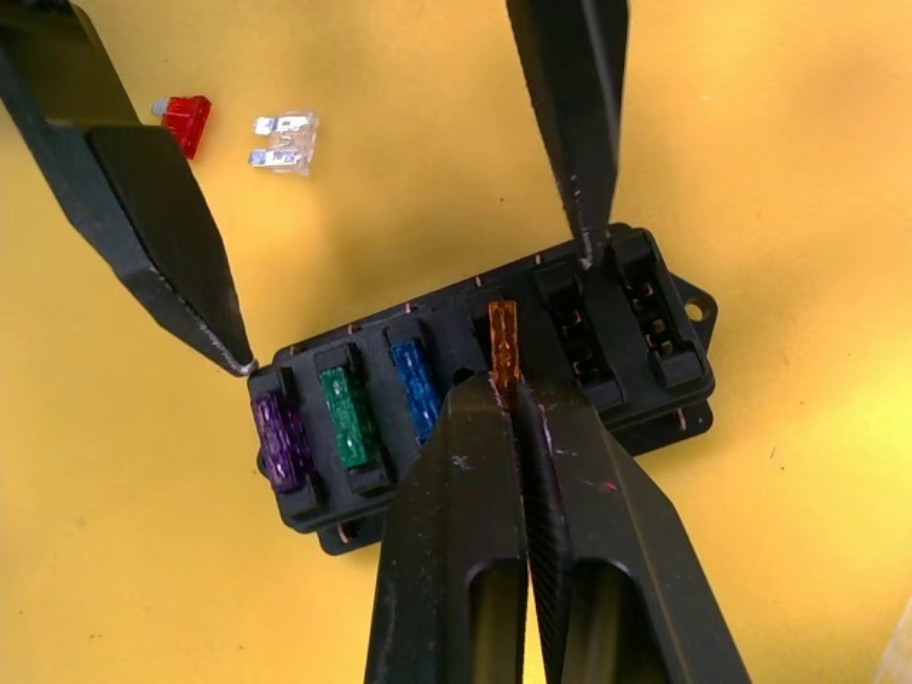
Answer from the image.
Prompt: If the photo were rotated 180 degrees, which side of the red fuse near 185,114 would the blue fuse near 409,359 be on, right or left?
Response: Left

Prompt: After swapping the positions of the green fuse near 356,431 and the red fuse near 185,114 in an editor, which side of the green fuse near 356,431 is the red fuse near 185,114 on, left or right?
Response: Right

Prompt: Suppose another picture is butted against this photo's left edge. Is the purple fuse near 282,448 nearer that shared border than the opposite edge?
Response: Yes

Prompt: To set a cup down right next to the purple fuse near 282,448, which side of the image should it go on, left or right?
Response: Left

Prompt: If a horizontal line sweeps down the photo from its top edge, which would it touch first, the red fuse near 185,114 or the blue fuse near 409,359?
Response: The red fuse

